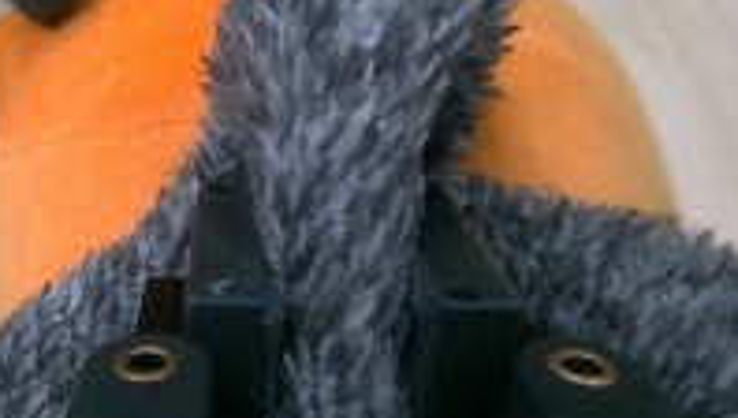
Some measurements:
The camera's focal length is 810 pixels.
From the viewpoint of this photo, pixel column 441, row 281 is 0.076 meters away.
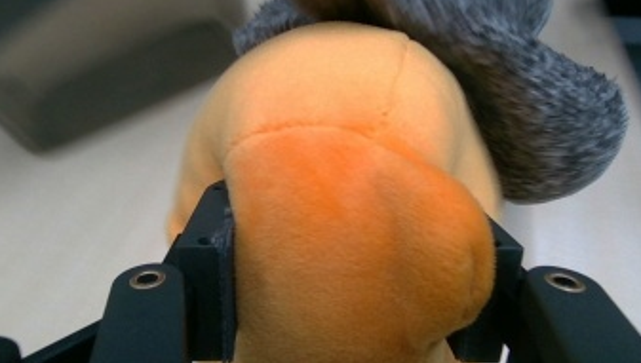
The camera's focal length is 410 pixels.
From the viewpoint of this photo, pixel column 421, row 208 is 0.071 meters away.
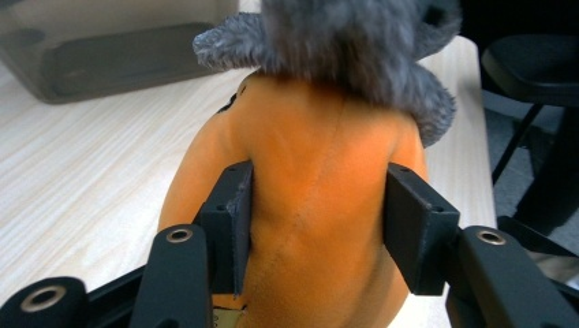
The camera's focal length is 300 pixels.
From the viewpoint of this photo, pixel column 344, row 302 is 0.087 meters away.
